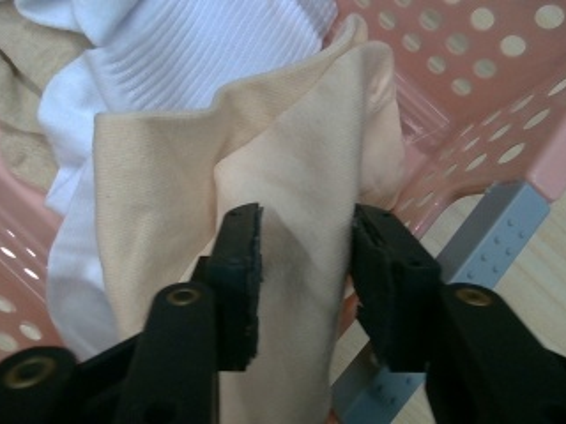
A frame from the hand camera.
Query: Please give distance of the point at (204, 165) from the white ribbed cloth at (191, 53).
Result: 7.2 cm
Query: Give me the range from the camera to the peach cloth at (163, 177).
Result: 11.3 cm
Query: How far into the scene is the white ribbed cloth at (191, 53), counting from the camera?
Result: 15.6 cm
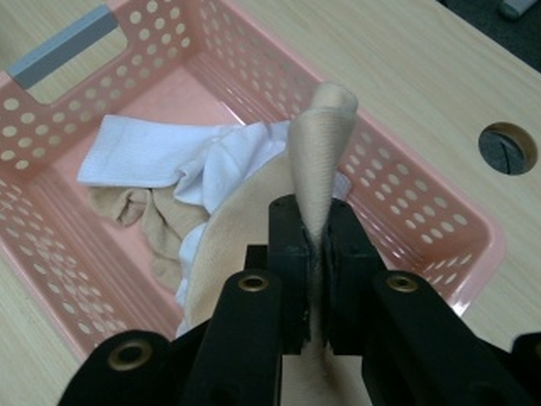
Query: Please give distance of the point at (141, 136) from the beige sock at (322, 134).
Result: 24.1 cm
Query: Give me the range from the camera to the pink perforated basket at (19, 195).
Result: 27.1 cm
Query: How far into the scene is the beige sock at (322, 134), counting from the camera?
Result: 9.9 cm
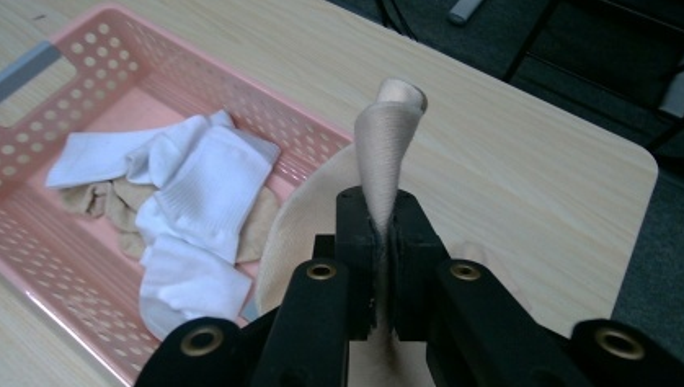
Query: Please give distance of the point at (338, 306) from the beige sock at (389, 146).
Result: 5.0 cm
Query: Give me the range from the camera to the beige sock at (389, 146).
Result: 9.8 cm
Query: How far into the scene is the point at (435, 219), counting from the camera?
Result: 32.5 cm
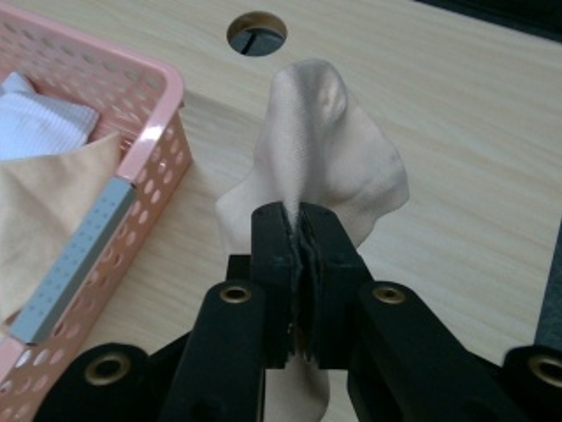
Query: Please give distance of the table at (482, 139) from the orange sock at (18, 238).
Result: 29.9 cm
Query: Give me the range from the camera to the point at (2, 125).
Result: 24.7 cm
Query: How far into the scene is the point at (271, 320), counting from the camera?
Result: 7.9 cm
